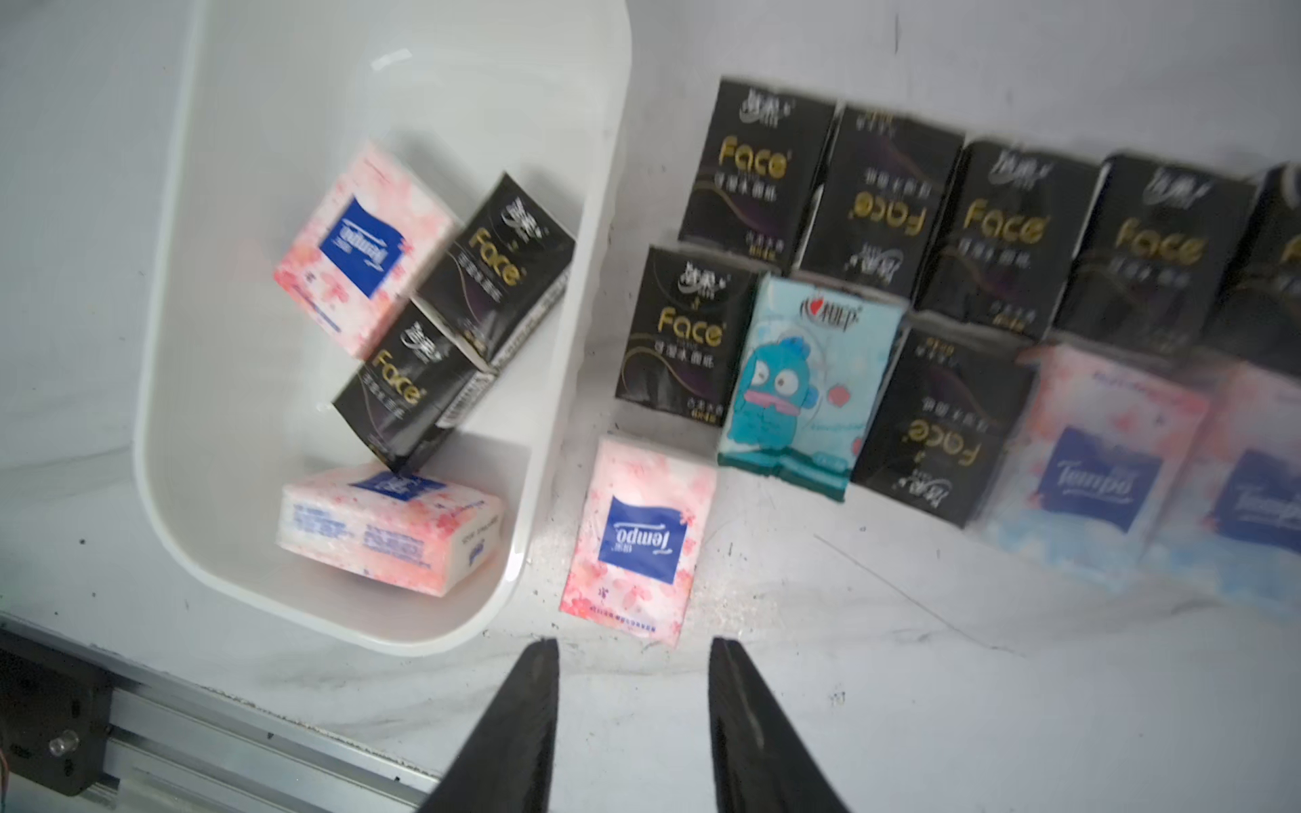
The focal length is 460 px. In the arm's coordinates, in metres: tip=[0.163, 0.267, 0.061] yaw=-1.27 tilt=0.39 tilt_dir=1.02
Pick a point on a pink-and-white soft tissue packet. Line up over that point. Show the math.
Pink-and-white soft tissue packet: at (648, 492)
Spot straight below the gripper: (675, 563)
Offset right in the picture ≈ -0.010 m
Offset up in the picture ≈ 0.018 m
Picture right, in the arm's axes = (cos(yaw), sin(yaw)) = (cos(-1.27), sin(-1.27)) = (0.296, -0.955)
Picture up, in the arm's axes = (-sin(yaw), cos(yaw)) = (0.955, 0.296)
Move = offset right · picture right + offset up · picture up = -0.010 · (0.296, -0.955) + 0.018 · (0.955, 0.296) = (0.014, 0.015) m
New position = tip + move = (0.163, 0.267) + (0.014, 0.015) = (0.177, 0.282) m
Distance to move = √(0.014² + 0.015²) = 0.021 m
Lined up already (within 0.02 m)? 0.021 ≥ 0.02, so no
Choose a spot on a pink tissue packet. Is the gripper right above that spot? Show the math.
Pink tissue packet: at (359, 258)
Spot straight below the gripper: (675, 563)
Offset right in the picture ≈ -0.120 m
Offset up in the picture ≈ 0.086 m
Picture right, in the arm's axes = (cos(yaw), sin(yaw)) = (cos(-1.27), sin(-1.27)) = (0.296, -0.955)
Picture up, in the arm's axes = (-sin(yaw), cos(yaw)) = (0.955, 0.296)
Move = offset right · picture right + offset up · picture up = -0.120 · (0.296, -0.955) + 0.086 · (0.955, 0.296) = (0.047, 0.140) m
New position = tip + move = (0.163, 0.267) + (0.047, 0.140) = (0.210, 0.407) m
Distance to move = √(0.047² + 0.140²) = 0.148 m
Lined up (within 0.02 m)? 0.148 ≥ 0.02, so no
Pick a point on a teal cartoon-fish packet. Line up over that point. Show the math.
Teal cartoon-fish packet: at (820, 340)
Spot straight below the gripper: (675, 563)
Offset right in the picture ≈ 0.039 m
Offset up in the picture ≈ 0.062 m
Picture right, in the arm's axes = (cos(yaw), sin(yaw)) = (cos(-1.27), sin(-1.27)) = (0.296, -0.955)
Picture up, in the arm's axes = (-sin(yaw), cos(yaw)) = (0.955, 0.296)
Move = offset right · picture right + offset up · picture up = 0.039 · (0.296, -0.955) + 0.062 · (0.955, 0.296) = (0.071, -0.019) m
New position = tip + move = (0.163, 0.267) + (0.071, -0.019) = (0.234, 0.248) m
Distance to move = √(0.071² + (-0.019)²) = 0.073 m
Lined up already (within 0.02 m)? 0.073 ≥ 0.02, so no
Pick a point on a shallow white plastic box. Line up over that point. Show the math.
Shallow white plastic box: at (485, 86)
Spot straight below the gripper: (675, 563)
Offset right in the picture ≈ -0.083 m
Offset up in the picture ≈ 0.147 m
Picture right, in the arm's axes = (cos(yaw), sin(yaw)) = (cos(-1.27), sin(-1.27)) = (0.296, -0.955)
Picture up, in the arm's axes = (-sin(yaw), cos(yaw)) = (0.955, 0.296)
Move = offset right · picture right + offset up · picture up = -0.083 · (0.296, -0.955) + 0.147 · (0.955, 0.296) = (0.116, 0.123) m
New position = tip + move = (0.163, 0.267) + (0.116, 0.123) = (0.279, 0.390) m
Distance to move = √(0.116² + 0.123²) = 0.169 m
Lined up already (within 0.02 m)? 0.169 ≥ 0.02, so no
